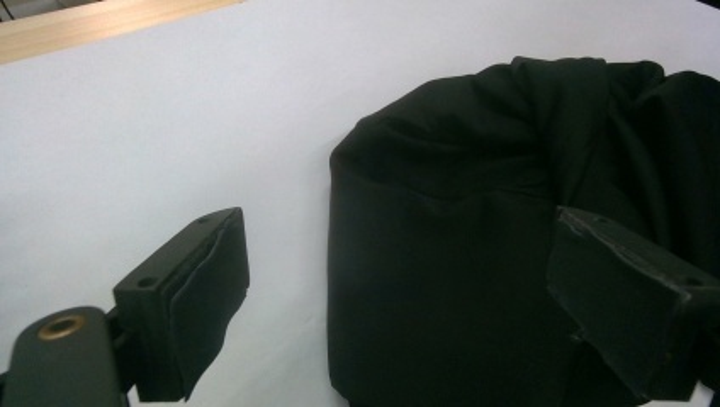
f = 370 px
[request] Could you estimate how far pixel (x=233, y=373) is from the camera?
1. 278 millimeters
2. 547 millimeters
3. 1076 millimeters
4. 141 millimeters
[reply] 4
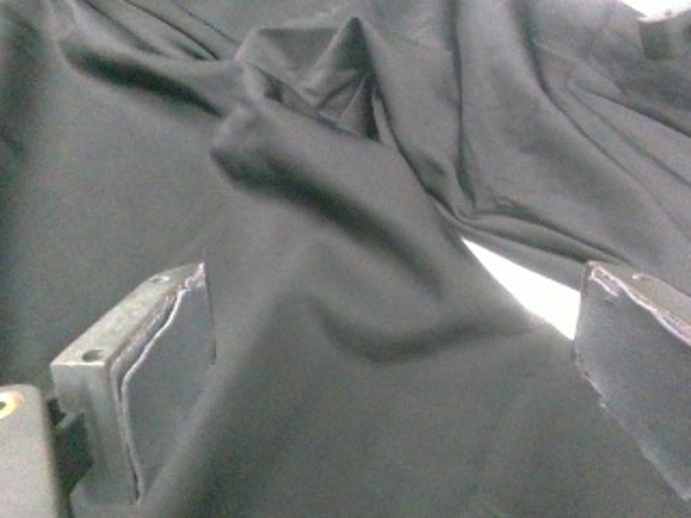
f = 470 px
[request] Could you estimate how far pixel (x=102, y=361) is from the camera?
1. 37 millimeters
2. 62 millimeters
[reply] 2
